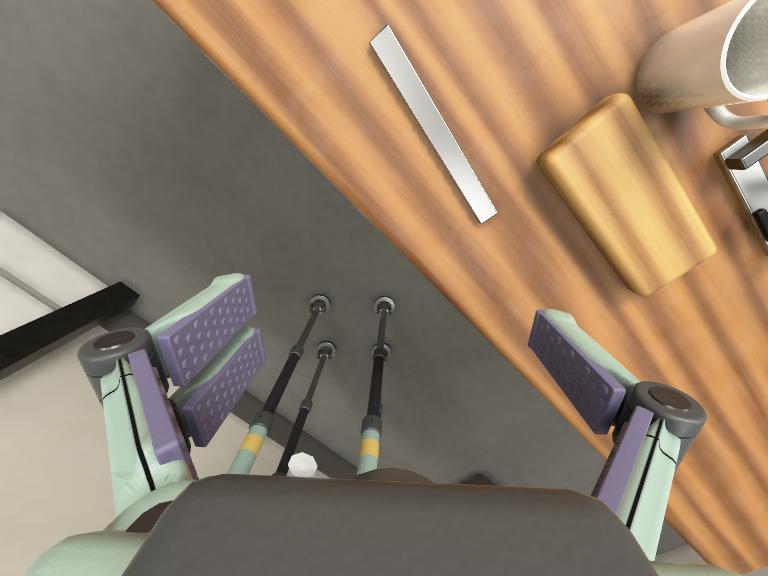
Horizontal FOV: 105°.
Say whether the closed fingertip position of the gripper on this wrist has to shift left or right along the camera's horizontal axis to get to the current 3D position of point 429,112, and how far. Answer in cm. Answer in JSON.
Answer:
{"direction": "right", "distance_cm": 4.3}

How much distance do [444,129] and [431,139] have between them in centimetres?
1.6

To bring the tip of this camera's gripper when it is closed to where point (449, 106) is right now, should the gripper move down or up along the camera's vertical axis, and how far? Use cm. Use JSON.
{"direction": "up", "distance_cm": 20.7}

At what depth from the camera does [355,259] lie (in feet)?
4.20

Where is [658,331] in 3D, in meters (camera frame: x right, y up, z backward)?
(0.381, -0.060, -0.410)

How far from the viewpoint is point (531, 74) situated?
0.979ft

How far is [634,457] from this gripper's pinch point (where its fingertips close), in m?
0.09

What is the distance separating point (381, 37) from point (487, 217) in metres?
0.21

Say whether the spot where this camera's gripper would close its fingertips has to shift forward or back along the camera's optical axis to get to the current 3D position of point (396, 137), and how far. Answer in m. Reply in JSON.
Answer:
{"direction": "forward", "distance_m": 0.194}

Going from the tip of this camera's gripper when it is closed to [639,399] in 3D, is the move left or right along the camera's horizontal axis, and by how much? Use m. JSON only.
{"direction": "right", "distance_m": 0.064}

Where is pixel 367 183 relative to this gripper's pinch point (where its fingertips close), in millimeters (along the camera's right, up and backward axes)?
(-24, 138, -215)

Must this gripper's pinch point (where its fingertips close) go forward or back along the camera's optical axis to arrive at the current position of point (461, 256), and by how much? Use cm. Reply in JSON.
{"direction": "forward", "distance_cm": 24.6}

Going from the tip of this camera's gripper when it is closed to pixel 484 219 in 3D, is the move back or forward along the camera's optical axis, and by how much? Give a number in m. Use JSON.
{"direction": "forward", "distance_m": 0.219}

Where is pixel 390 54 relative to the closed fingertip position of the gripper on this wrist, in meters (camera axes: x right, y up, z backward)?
(0.002, 0.245, -0.158)

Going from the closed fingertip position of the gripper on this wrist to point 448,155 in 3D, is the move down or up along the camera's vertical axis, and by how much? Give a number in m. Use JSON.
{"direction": "up", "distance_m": 0.161}

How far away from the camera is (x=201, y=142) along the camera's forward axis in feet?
3.67

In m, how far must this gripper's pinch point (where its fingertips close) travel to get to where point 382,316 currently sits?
1.11

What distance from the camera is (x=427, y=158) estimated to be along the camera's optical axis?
33.3cm

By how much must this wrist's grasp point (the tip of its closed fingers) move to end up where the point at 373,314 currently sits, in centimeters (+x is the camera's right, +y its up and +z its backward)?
(-5.3, -10.9, -125.5)
